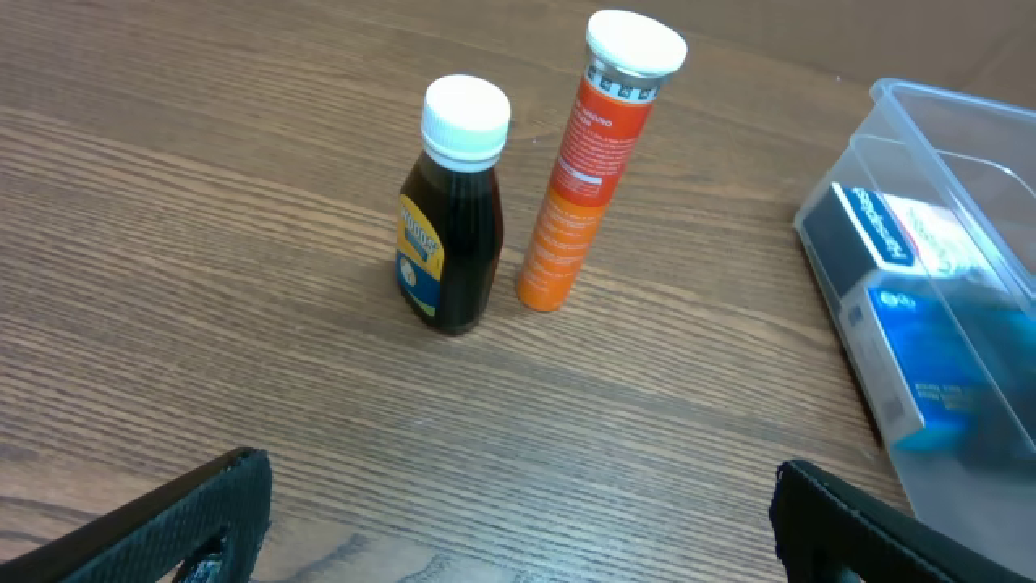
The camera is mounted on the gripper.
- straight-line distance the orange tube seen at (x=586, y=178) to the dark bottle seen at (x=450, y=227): 2 inches.
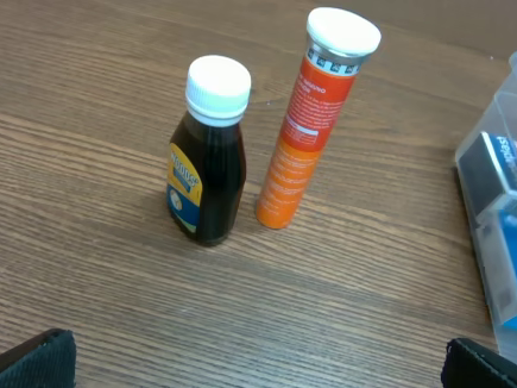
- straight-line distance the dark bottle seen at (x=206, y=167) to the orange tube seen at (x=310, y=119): 2 inches.
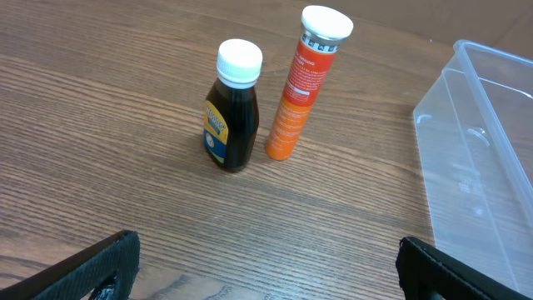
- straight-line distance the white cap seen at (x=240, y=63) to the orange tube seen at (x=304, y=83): 2 inches.
